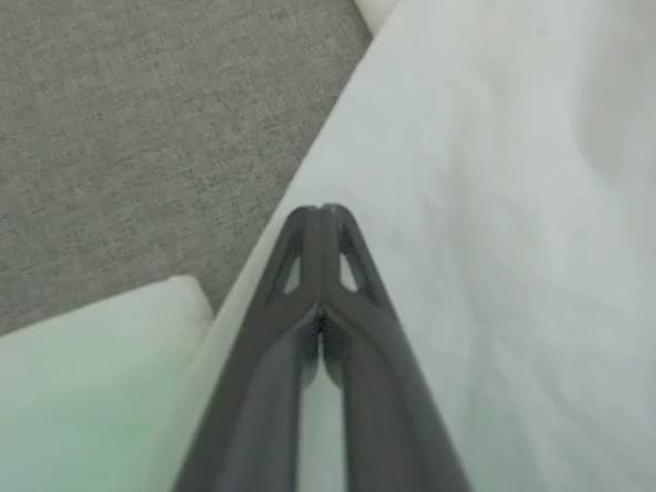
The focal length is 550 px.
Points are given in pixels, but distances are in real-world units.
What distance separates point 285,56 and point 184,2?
0.031 meters

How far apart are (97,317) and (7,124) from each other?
5.4cm

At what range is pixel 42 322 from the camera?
0.363 ft

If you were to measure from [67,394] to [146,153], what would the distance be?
2.09 inches

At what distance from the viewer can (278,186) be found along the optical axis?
0.117m

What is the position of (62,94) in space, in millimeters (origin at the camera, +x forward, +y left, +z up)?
(124, 64, 36)

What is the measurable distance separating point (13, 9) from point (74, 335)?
0.290 ft

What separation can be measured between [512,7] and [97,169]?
0.105m

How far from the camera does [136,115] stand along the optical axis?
4.81 inches

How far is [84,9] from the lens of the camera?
0.131 meters

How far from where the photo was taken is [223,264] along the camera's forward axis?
0.113 m

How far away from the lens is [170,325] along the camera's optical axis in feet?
0.362

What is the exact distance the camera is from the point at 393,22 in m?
0.125

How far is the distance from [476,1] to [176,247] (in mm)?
91

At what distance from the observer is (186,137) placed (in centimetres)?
12.1

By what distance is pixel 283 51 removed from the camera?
126 mm

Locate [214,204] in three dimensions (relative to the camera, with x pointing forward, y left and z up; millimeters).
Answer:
(116, 25, 9)

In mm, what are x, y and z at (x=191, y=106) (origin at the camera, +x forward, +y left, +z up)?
(123, 32, 33)
